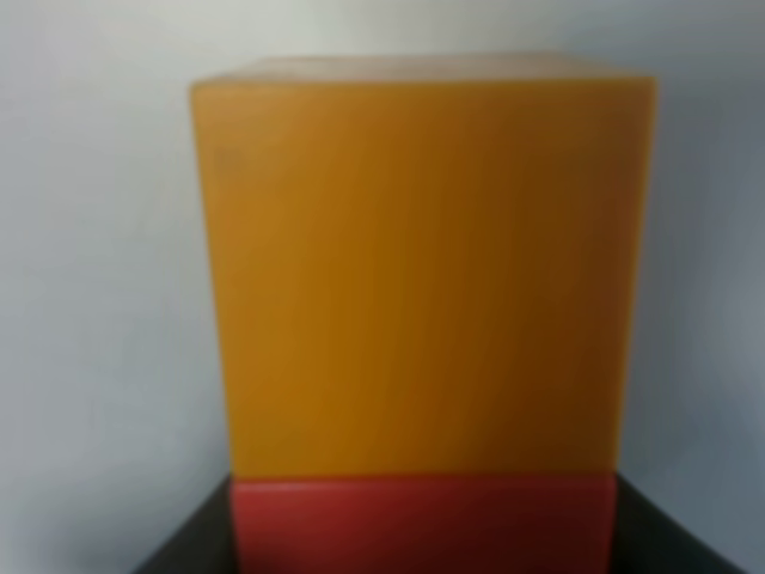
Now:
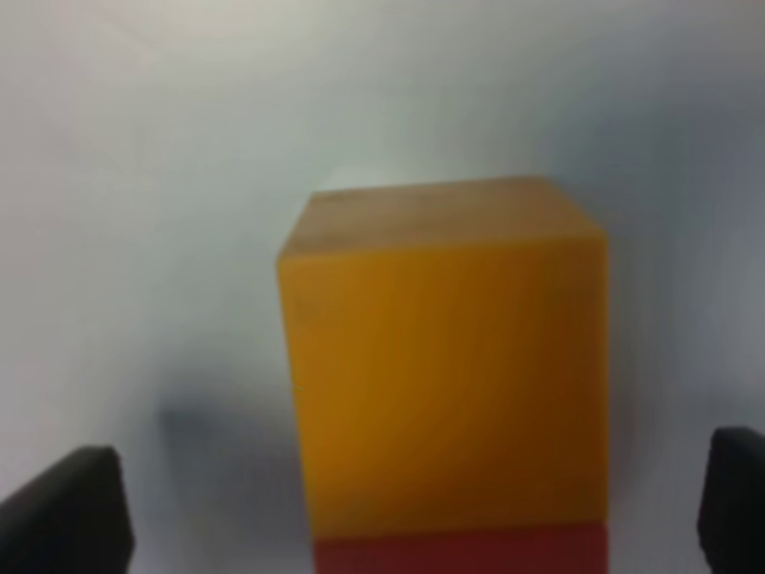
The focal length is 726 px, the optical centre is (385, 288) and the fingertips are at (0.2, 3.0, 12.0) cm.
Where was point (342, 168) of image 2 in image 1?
[304, 38]
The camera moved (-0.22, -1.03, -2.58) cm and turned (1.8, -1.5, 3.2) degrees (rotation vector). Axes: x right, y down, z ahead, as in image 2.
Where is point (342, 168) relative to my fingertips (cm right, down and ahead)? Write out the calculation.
Same point in image 1: (304, 38)
Lens distortion: small
Without the rotation = (304, 38) rotated by (-1.8, 1.5, -3.2) degrees = (311, 68)
Parallax in y = 68 − 168 = -100 px
Pixels from centre = 68 − 288 = -220 px
Depth = (focal length × move down − pixels from centre × move ahead) / parallax = (726 × (-1.03) − (-220) × (-2.58)) / (-100) = (-747.78 − 567.6) / (-100) = -1315.38 / (-100) = 13.2 cm
Right of the camera = (x − centre x) × depth / focal length = (342 − 385) × 13.2 / 726 = -0.8 cm
Down from the camera = (y − centre y) × depth / focal length = (168 − 288) × 13.2 / 726 = -2.2 cm
From the fingertips = (right, down, depth) − fingertips = (-0.8, -2.2, 13.2) − (0.2, 3.0, 12.0) = (-1.0, -5.2, 1.2) cm
Would closing now pinch that exact spot? no
